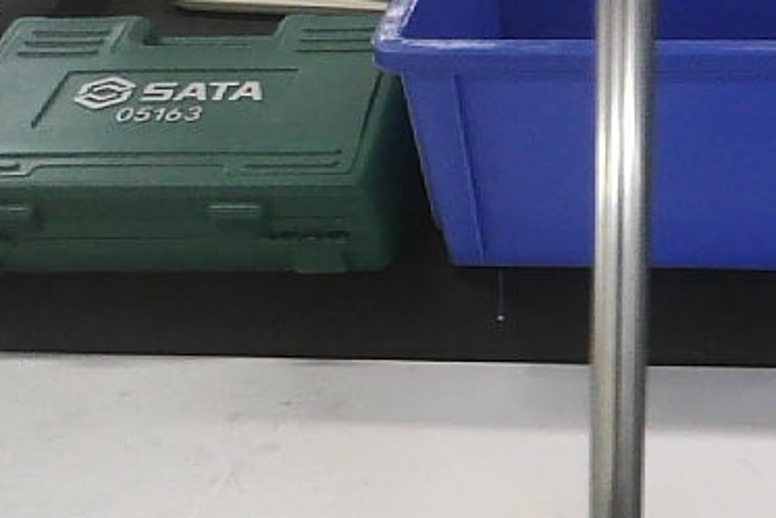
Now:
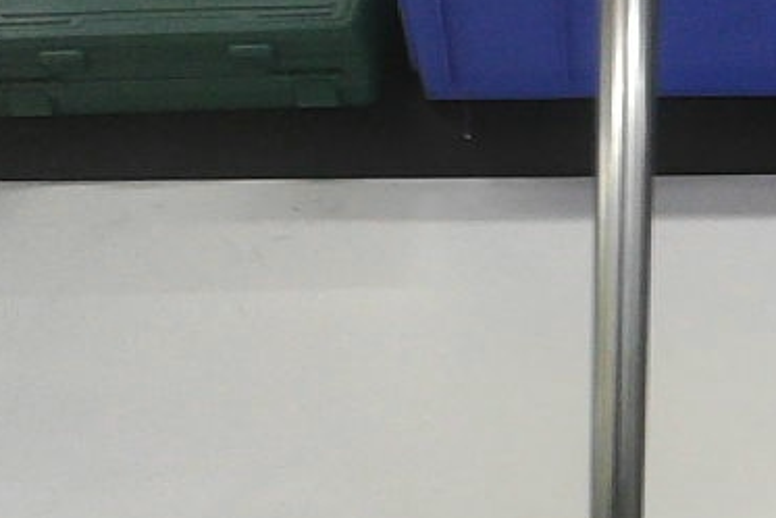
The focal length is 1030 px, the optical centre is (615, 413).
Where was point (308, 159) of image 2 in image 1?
[306, 334]
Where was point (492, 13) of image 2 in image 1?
[535, 173]
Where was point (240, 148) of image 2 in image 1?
[223, 319]
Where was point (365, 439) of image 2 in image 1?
out of view
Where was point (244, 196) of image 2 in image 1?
[225, 382]
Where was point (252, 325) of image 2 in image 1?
out of view
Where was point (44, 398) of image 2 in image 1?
out of view
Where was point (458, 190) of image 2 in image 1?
[488, 380]
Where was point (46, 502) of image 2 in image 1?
out of view
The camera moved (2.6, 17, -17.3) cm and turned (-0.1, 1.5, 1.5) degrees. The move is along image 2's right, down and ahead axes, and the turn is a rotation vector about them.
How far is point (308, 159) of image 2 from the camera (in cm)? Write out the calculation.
Same point in image 1: (306, 334)
Lens distortion: small
Corrected for the turn = (306, 334) rotated by (0.1, -1.5, -1.5) degrees = (274, 340)
Shift in y = 340 - 159 = 181 px
Pixels from centre = 340 - 413 = -73 px
Depth = (focal length · move down - pixels from centre · move ahead) / shift = (1030 · 17 - (-73) · (-17.3)) / 181 = (17510 - 1262.9) / 181 = 16247.1 / 181 = 89.8 cm
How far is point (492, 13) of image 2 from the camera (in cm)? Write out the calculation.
Same point in image 1: (535, 173)
Lens distortion: small
Corrected for the turn = (535, 173) rotated by (0.1, -1.5, -1.5) degrees = (501, 173)
Shift in y = 173 - 13 = 160 px
Pixels from centre = 173 - 413 = -240 px
Depth = (focal length · move down - pixels from centre · move ahead) / shift = (1030 · 17 - (-240) · (-17.3)) / 160 = (17510 - 4152) / 160 = 13358 / 160 = 83.5 cm
